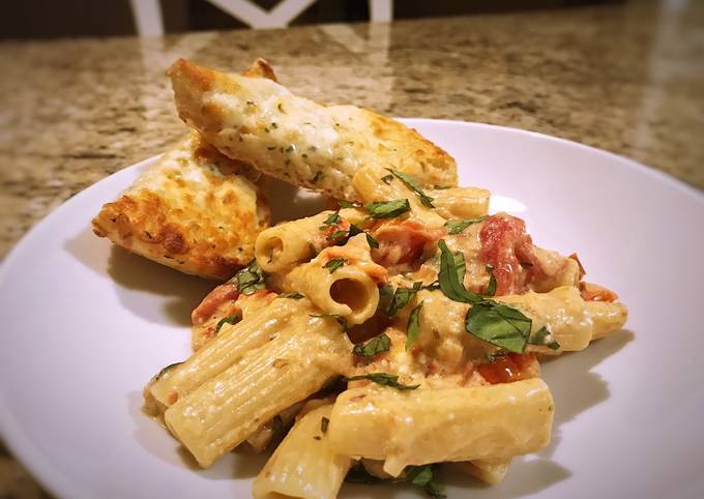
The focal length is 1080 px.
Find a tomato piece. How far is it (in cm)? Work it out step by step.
Pixel: (508, 253)
Edges: (497, 214), (519, 292)
Span in the image = √((519 − 497)² + (292 − 214)²) = 81 px
True span ≈ 2.1 cm
Depth = focal length × true span ÷ span in the image = 1080 × 2.1 ÷ 81 = 28.0 cm
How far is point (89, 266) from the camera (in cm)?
30.4
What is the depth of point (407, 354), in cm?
26.2
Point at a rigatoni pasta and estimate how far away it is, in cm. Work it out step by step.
Pixel: (442, 422)
Edges: (330, 431), (552, 416)
Span in the image = √((552 − 330)² + (431 − 416)²) = 223 px
True span ≈ 5.0 cm
Depth = focal length × true span ÷ span in the image = 1080 × 5.0 ÷ 223 = 24.2 cm
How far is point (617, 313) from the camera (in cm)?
28.5
